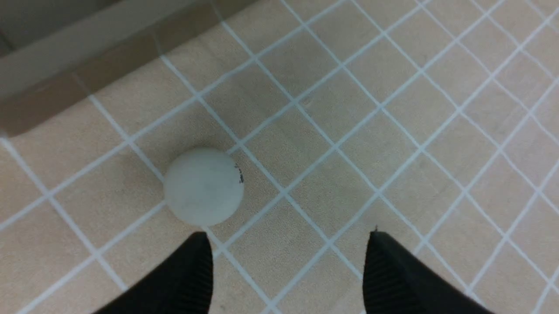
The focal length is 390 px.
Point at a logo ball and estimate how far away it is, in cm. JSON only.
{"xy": [203, 186], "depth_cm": 18.0}
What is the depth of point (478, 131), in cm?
27.4
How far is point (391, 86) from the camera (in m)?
0.270
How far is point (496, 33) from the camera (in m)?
0.313
